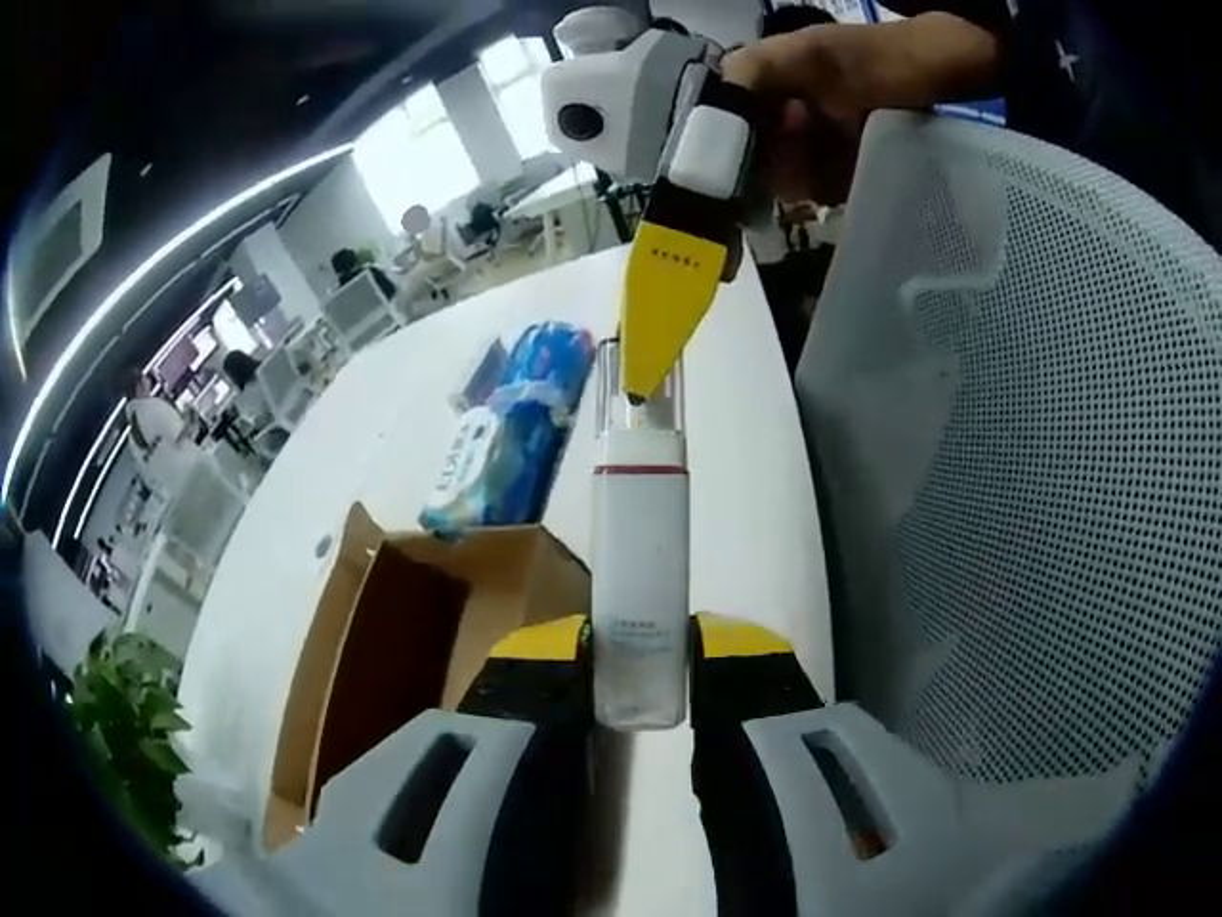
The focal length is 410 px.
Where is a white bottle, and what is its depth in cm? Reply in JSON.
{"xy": [638, 564], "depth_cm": 10.9}
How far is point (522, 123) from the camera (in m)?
3.670
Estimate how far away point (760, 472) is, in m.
0.308
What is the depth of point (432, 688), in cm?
25.2
